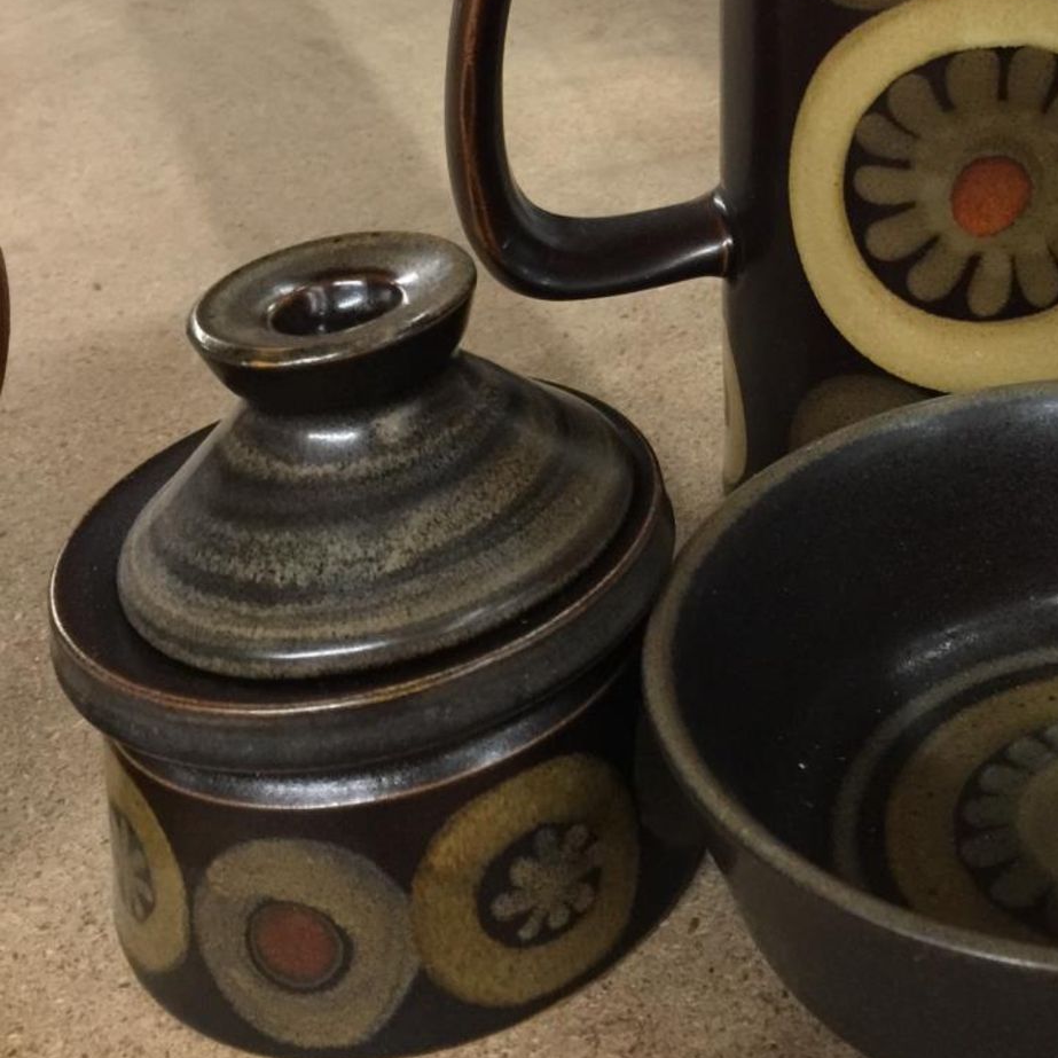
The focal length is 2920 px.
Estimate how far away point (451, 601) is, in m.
0.495
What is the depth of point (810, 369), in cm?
58.4
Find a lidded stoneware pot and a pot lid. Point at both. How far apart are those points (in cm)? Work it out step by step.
Lidded stoneware pot: at (375, 668), depth: about 48.7 cm
Pot lid: at (368, 475), depth: about 50.6 cm
Offset in the image plane: about 3.1 cm
Depth offset = 50.6 - 48.7 = 1.9 cm
Straight-line distance = sqrt(offset in the image plane^2 + depth offset^2) = sqrt(3.1^2 + 1.9^2) = 3.6 cm
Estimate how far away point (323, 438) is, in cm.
50.9
